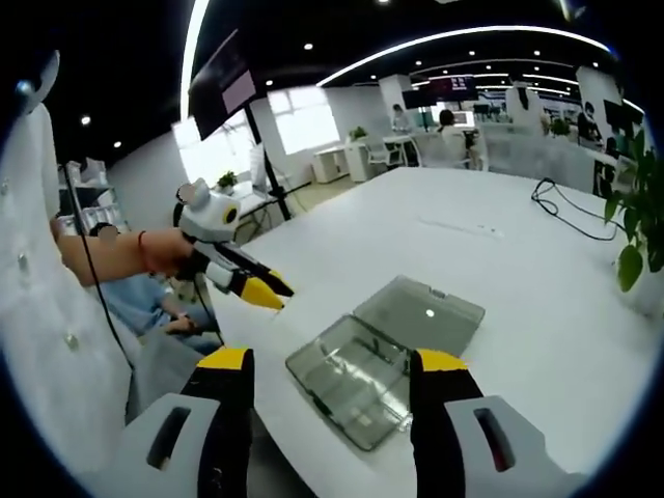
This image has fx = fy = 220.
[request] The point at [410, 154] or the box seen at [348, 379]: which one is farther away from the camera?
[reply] the point at [410, 154]
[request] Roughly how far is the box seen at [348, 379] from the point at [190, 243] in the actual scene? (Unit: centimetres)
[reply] approx. 26.9 centimetres
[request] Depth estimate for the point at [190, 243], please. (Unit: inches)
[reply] approx. 9.2 inches
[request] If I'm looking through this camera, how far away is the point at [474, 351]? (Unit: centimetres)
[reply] approx. 22.6 centimetres
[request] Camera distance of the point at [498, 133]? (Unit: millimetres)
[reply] approx. 1042 millimetres
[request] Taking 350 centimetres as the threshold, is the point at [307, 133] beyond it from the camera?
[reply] yep
